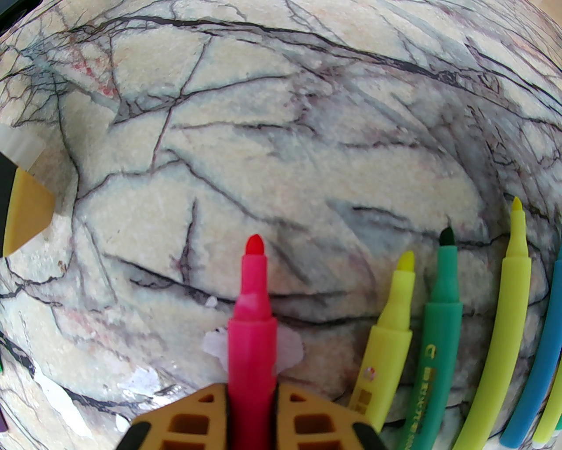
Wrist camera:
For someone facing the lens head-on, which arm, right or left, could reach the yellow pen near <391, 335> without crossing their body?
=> left
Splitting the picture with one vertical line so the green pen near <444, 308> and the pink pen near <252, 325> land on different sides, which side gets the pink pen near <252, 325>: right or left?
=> left
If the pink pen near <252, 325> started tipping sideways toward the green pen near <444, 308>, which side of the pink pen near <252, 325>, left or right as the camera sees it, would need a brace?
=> right
